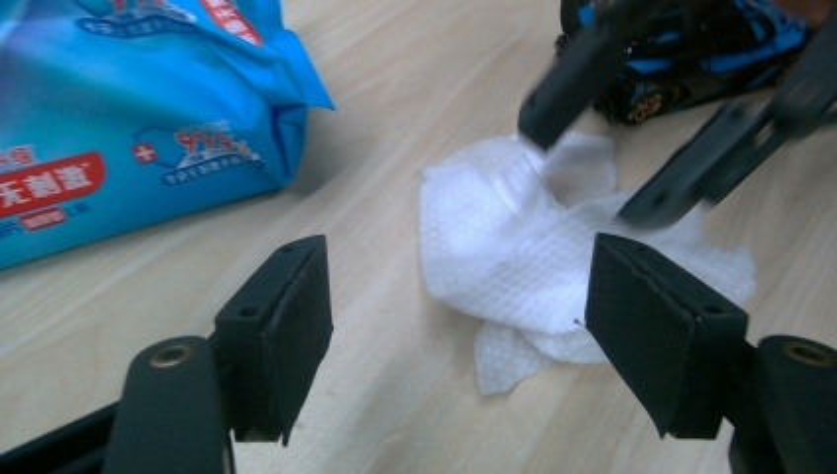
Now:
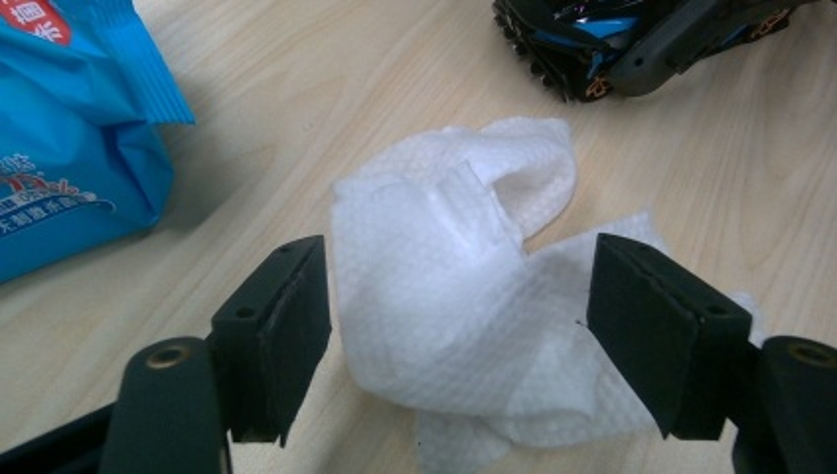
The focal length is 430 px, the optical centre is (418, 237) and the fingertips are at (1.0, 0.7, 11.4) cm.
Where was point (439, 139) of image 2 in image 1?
[506, 143]
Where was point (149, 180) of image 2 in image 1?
[292, 151]
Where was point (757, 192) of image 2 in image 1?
[771, 209]
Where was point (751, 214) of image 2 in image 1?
[764, 225]
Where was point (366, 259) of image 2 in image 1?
[444, 221]
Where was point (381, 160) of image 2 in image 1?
[460, 156]
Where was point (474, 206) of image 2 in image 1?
[529, 189]
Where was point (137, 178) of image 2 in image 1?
[284, 148]
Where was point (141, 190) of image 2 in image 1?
[285, 157]
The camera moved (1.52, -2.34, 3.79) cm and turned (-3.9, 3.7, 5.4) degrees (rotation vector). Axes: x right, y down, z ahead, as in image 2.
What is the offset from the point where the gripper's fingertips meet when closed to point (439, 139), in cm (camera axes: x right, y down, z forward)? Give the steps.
Match in image 1: (506, 143)
Lens distortion: small
With the camera's turn undone = (506, 143) rotated by (3.9, -3.7, -5.4) degrees = (468, 106)
Shift in y = 106 - 139 = -33 px
Pixels from centre = 106 - 237 = -131 px
Depth = (focal length · move down - pixels from centre · move ahead) / shift = (430 · (-2.34) - (-131) · 3.79) / (-33) = (-1006.2 - (-496.49)) / (-33) = -509.71 / (-33) = 15.4 cm
Right of the camera = (x - centre x) · depth / focal length = (439 - 418) · 15.4 / 430 = 0.8 cm
Down from the camera = (y - centre y) · depth / focal length = (139 - 237) · 15.4 / 430 = -3.5 cm
From the fingertips = (right, down, depth) - fingertips = (0.8, -3.5, 15.4) - (1.0, 0.7, 11.4) = (-0.2, -4.2, 4.0) cm
Would the fingertips close on that exact spot? no
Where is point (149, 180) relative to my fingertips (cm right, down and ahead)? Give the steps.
Match in image 1: (292, 151)
Lens distortion: small
With the camera's turn undone = (292, 151) rotated by (3.9, -3.7, -5.4) degrees = (250, 132)
Shift in x = 250 - 149 = 101 px
Pixels from centre = 250 - 418 = -168 px
Depth = (focal length · move right - pixels from centre · move ahead) / shift = (430 · 1.52 - (-168) · 3.79) / 101 = (653.6 - (-636.72)) / 101 = 1290.32 / 101 = 12.8 cm
Right of the camera = (x - centre x) · depth / focal length = (149 - 418) · 12.8 / 430 = -8.0 cm
Down from the camera = (y - centre y) · depth / focal length = (180 - 237) · 12.8 / 430 = -1.7 cm
From the fingertips = (right, down, depth) - fingertips = (-8.0, -1.7, 12.8) - (1.0, 0.7, 11.4) = (-9.0, -2.4, 1.4) cm
Would the fingertips close on that exact spot? no
